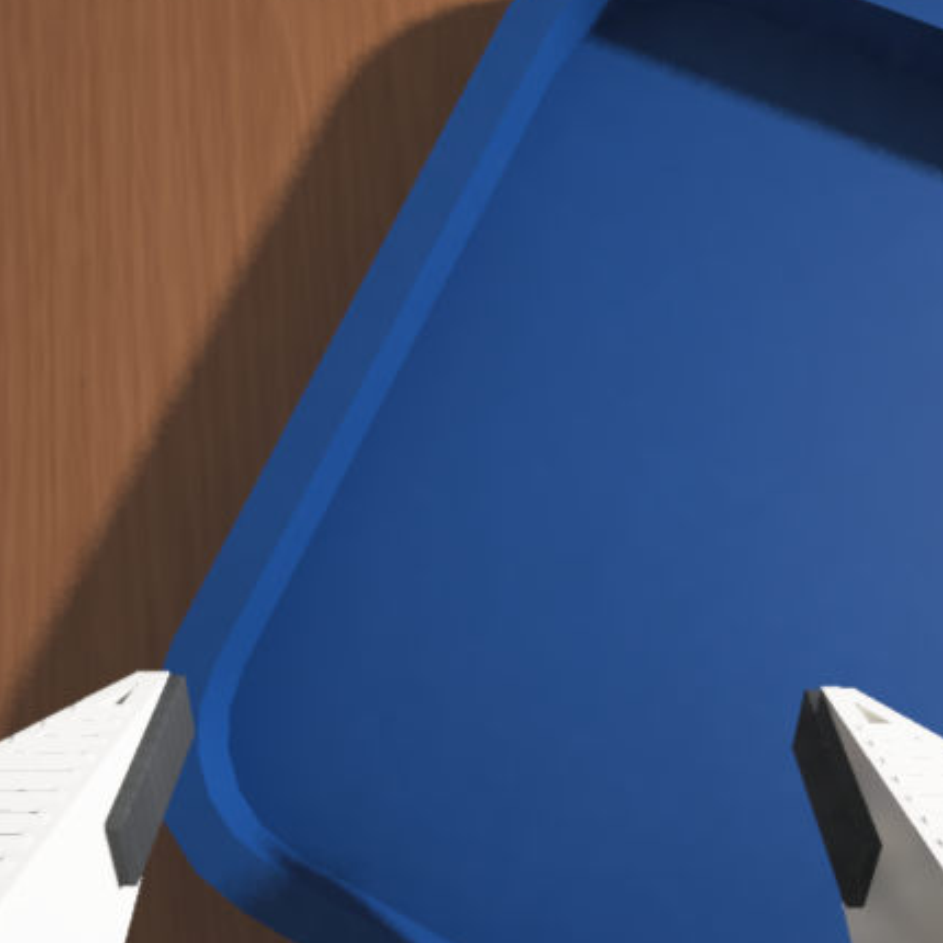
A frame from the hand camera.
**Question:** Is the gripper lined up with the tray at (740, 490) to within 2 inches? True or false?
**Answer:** True

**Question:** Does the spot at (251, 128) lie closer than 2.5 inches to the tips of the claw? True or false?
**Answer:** False

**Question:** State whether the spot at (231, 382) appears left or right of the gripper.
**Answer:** Left

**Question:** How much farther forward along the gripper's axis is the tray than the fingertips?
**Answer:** About 2.0 inches

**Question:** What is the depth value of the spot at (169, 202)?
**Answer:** About 7.4 inches

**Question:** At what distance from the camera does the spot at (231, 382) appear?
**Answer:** About 7.2 inches

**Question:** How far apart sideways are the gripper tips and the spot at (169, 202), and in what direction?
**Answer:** Left: 2.3 inches

